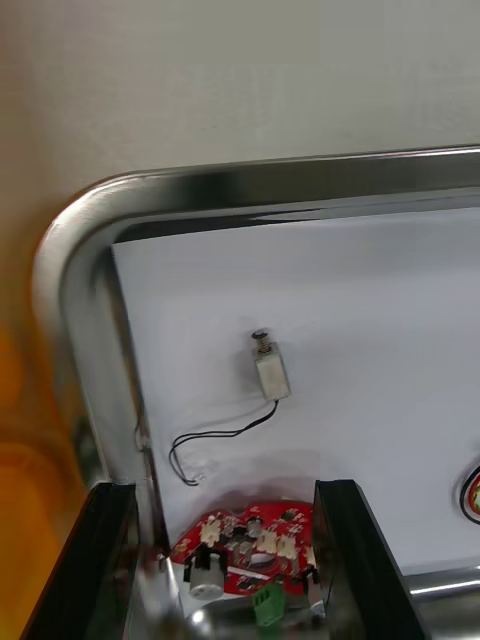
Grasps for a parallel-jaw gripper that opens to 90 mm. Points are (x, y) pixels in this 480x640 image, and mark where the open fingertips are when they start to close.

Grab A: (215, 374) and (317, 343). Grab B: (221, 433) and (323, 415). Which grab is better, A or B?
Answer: A

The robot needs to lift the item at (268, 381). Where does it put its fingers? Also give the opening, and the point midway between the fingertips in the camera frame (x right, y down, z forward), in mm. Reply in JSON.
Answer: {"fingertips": [[227, 372], [307, 349]], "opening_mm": 34, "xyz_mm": [15, 21, 161]}

